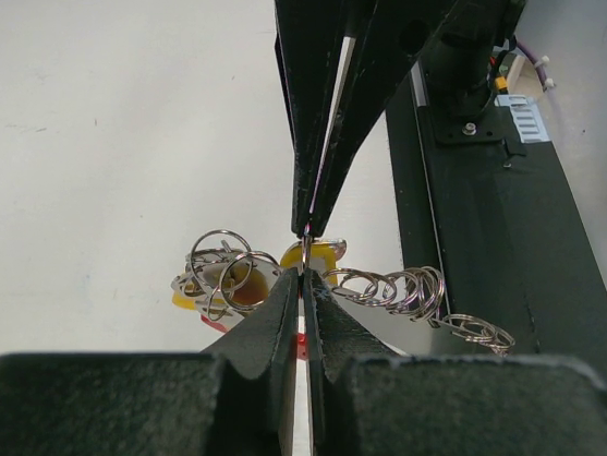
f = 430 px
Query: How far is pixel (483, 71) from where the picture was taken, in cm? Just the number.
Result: 44.8
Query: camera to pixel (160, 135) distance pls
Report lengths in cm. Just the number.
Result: 49.6
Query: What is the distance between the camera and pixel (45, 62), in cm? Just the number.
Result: 58.7
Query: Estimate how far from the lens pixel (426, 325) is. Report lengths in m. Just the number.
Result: 0.182
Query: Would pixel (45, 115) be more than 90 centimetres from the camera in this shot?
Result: No.
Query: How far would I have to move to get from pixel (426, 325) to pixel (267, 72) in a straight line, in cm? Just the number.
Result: 43.7
